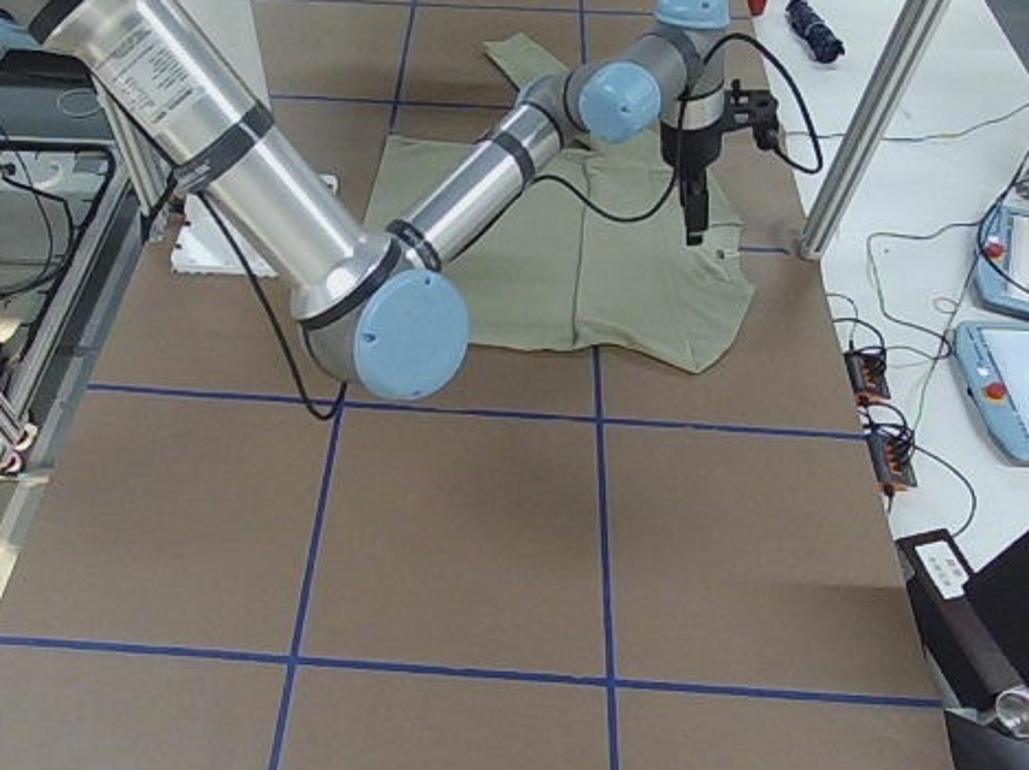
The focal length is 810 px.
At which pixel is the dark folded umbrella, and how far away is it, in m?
(826, 47), 1.969 m
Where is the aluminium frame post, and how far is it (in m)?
(905, 71), 1.136 m
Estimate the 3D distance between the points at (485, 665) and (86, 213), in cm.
217.1
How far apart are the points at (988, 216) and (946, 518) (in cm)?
75.1
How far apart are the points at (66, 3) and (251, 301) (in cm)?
83.7
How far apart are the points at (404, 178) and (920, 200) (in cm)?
108.1
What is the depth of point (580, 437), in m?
1.220
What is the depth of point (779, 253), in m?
1.443
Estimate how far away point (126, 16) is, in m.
0.574
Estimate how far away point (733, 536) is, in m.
1.123
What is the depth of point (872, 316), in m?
1.491
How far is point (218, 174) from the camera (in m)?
0.633
